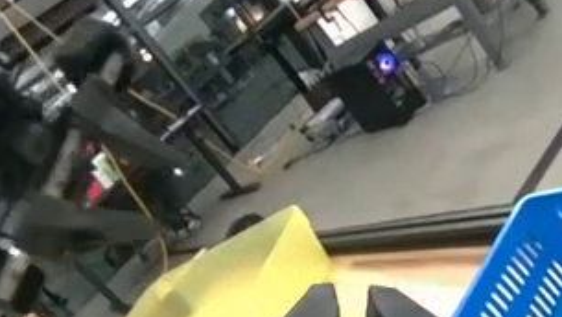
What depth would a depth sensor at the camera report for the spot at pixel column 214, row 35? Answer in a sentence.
The spot at pixel column 214, row 35 sits 4.91 meters from the camera.
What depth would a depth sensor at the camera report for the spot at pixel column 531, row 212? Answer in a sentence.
The spot at pixel column 531, row 212 sits 0.34 meters from the camera.
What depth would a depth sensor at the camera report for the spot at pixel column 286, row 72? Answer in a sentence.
The spot at pixel column 286, row 72 sits 4.82 meters from the camera.
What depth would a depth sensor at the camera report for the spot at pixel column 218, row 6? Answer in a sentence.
The spot at pixel column 218, row 6 sits 4.88 meters from the camera.
